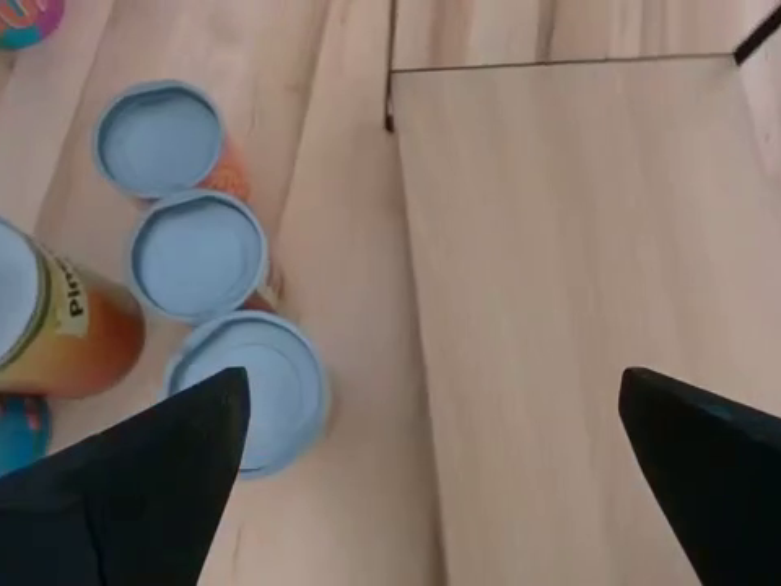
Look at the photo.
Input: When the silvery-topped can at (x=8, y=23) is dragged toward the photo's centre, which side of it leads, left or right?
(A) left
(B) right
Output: B
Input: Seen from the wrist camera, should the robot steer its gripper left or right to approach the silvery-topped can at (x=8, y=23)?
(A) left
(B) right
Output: A
